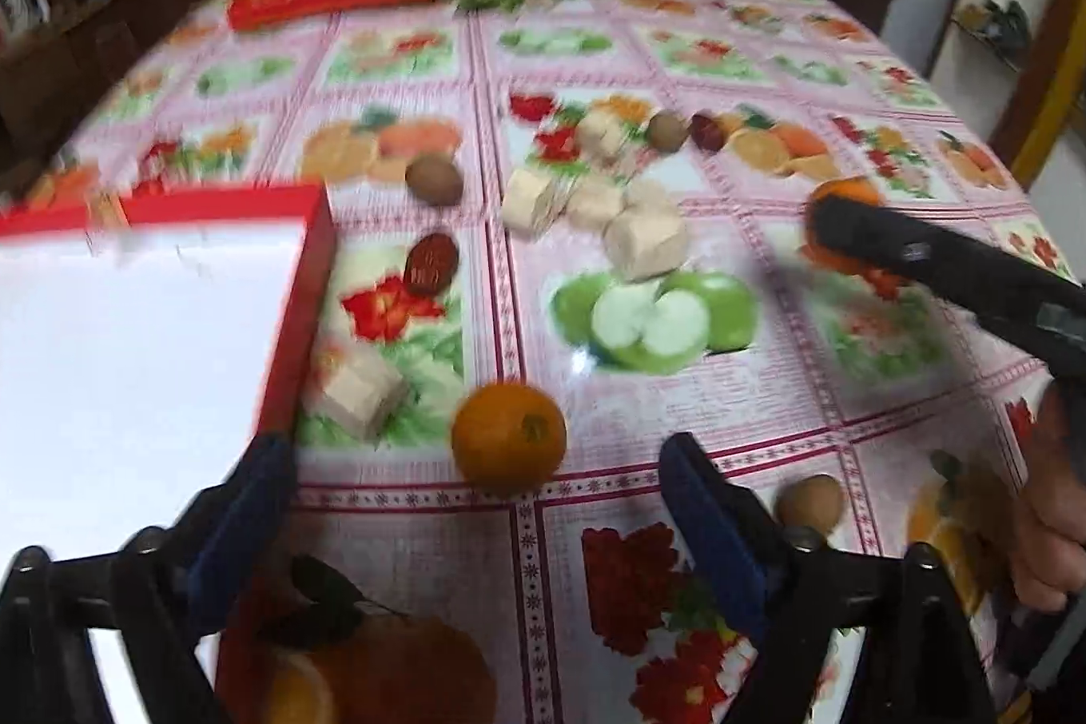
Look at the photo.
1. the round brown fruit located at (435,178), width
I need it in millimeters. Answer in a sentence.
In reality, the round brown fruit located at (435,178) is 24 mm wide.
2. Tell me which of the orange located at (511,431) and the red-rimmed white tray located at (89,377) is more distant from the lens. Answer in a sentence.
Given the orange located at (511,431) and the red-rimmed white tray located at (89,377), the farther one from the lens is the red-rimmed white tray.
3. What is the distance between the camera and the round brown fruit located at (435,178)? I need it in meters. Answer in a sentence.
In this image, the depth of the round brown fruit located at (435,178) is roughly 0.207 m.
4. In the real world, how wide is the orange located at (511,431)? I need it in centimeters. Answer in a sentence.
To grasp the orange located at (511,431), the gripper must open about 3.2 cm.
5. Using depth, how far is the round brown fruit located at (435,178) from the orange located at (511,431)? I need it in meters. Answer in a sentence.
distance from the round brown fruit located at (435,178) to the orange located at (511,431) is roughly 0.121 m
